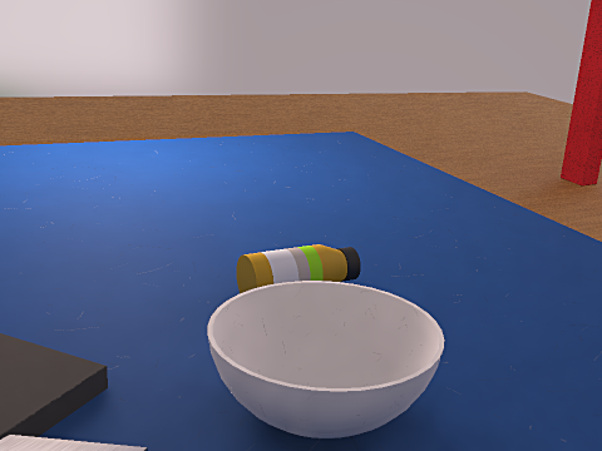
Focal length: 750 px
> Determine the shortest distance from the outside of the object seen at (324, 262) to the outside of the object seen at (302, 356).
~0.075m.
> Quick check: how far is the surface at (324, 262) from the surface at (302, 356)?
~0.127m.
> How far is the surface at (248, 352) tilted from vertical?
~38°.
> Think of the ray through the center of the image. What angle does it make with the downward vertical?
~71°.
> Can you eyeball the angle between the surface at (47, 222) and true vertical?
~90°.
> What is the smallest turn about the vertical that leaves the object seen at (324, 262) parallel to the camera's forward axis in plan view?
~61°.
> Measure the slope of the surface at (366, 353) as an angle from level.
~48°.
